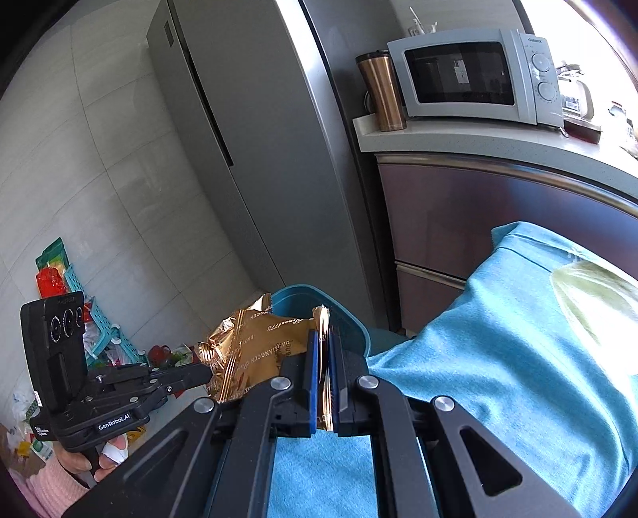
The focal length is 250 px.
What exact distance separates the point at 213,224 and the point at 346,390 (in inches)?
53.24

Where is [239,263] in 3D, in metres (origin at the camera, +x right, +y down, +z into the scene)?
(-0.489, -0.077, 1.426)

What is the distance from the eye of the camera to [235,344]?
0.17 meters

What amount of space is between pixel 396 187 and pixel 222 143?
25.51 inches

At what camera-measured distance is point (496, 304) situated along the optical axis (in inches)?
6.50

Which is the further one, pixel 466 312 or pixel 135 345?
pixel 135 345

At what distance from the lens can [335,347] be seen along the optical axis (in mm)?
102

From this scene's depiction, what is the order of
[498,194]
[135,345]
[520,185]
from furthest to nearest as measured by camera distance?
[135,345]
[498,194]
[520,185]

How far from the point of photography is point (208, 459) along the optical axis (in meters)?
0.05

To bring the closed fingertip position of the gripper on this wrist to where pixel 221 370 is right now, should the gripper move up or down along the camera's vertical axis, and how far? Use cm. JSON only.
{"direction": "down", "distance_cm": 3.5}

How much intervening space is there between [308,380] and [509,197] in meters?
0.49

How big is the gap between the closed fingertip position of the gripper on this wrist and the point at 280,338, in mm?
32

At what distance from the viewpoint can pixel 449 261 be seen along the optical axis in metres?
0.56

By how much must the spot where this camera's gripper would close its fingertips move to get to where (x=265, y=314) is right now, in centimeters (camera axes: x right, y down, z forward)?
(-4.1, -0.9, 4.2)

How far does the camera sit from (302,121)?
469 mm

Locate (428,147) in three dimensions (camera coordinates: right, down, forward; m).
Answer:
(0.218, -0.260, 0.411)

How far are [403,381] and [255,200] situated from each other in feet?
2.69

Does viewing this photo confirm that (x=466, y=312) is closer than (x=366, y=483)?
No

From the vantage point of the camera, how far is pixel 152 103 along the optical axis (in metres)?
0.78

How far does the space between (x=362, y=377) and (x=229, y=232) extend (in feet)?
4.23

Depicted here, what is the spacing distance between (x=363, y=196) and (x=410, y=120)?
0.28 meters

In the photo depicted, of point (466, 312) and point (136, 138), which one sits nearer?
point (466, 312)

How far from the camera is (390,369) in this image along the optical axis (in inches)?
6.34

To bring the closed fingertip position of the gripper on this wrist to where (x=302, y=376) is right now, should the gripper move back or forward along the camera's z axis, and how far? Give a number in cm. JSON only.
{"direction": "back", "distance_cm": 4.4}

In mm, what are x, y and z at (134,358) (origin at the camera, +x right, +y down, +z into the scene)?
(-917, 407, 899)

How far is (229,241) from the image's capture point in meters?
1.34

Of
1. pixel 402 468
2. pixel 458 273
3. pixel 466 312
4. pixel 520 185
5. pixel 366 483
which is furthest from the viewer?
pixel 458 273
